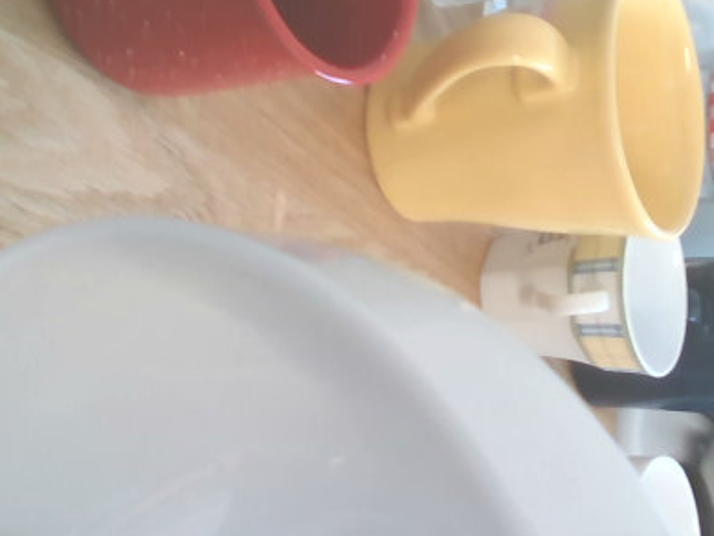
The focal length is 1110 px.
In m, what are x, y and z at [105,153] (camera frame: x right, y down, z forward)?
(-0.079, -0.036, 0.349)

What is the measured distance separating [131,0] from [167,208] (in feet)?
0.288

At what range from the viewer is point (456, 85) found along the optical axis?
0.413 m

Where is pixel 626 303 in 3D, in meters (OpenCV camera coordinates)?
(0.117, 0.015, 0.481)

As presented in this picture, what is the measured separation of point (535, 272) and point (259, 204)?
15.8 cm

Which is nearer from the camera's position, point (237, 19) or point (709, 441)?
point (237, 19)

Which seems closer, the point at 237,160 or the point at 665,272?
the point at 237,160

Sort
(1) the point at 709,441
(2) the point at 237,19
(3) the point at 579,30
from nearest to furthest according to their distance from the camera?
(2) the point at 237,19, (3) the point at 579,30, (1) the point at 709,441

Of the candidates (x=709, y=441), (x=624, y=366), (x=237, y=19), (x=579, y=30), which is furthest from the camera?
(x=709, y=441)

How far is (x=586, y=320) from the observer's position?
495 mm

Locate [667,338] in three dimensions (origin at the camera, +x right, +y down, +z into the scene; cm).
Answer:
(14.5, 3.3, 52.0)

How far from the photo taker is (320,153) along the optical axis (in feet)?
1.434

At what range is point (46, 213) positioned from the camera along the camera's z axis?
0.332 m

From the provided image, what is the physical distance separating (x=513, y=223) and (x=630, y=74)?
0.082m

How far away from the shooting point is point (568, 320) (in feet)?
1.646

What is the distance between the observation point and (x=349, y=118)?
0.451 metres

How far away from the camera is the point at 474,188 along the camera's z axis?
428 mm

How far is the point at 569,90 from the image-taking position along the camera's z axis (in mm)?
381

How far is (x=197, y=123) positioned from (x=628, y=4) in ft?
0.558

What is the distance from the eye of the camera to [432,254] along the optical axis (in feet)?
1.662

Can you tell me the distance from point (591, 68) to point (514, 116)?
0.035 metres

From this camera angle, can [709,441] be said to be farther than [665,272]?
Yes

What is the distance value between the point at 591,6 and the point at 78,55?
0.176 m
